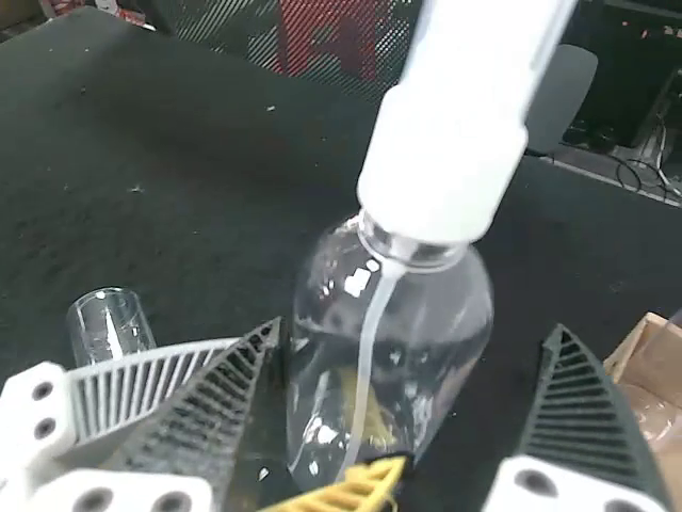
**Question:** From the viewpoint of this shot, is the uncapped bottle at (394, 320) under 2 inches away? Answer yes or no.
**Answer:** No.

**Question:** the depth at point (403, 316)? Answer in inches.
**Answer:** 4.2 inches.

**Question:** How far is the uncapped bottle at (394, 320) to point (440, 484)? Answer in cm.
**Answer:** 17.7 centimetres.

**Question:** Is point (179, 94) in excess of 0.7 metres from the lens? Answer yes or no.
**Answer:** No.

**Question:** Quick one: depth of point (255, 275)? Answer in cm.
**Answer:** 32.5 centimetres.

